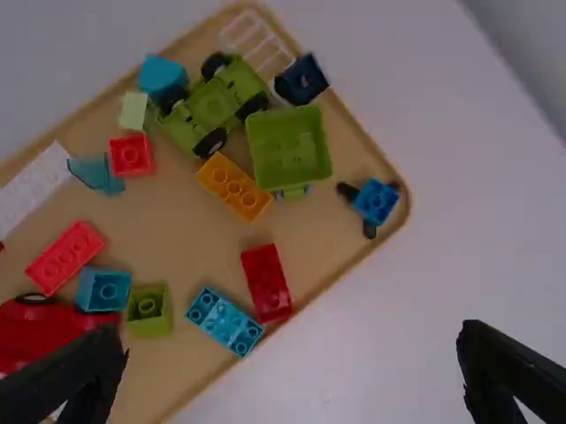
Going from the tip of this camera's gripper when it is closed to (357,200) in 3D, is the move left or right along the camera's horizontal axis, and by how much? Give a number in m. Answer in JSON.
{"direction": "right", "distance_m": 0.059}

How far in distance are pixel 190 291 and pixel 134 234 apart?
7.2cm

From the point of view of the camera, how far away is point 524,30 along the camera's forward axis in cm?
33.9

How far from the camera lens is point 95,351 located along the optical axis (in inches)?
3.19

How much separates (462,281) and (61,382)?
13.61 inches

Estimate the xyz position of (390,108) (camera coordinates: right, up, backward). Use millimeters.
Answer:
(99, 106, -340)

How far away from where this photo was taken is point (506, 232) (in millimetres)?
344

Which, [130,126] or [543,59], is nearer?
[130,126]

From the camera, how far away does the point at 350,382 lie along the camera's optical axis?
325 millimetres

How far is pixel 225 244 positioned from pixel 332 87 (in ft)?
0.60

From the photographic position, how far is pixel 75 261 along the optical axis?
0.978 feet

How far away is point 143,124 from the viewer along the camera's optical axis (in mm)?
291

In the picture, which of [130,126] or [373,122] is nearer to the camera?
[130,126]

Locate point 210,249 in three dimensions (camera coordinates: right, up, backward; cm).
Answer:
(-7.4, -3.1, -31.7)

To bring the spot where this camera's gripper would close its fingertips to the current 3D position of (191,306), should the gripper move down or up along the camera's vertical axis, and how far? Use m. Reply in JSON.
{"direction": "down", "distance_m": 0.044}

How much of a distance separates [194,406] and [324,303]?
0.15 m

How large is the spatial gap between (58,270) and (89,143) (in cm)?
11.6

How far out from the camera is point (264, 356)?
32.0 centimetres

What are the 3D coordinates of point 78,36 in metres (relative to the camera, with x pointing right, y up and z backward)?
(-0.200, 0.168, -0.322)

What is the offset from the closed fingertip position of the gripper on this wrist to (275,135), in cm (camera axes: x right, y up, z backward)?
(-1.3, 10.1, -19.2)

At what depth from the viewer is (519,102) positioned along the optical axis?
35.2cm

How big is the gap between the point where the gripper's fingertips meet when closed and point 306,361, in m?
0.25

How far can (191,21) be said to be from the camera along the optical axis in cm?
32.9

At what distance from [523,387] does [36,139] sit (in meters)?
0.38

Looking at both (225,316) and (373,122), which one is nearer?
(225,316)
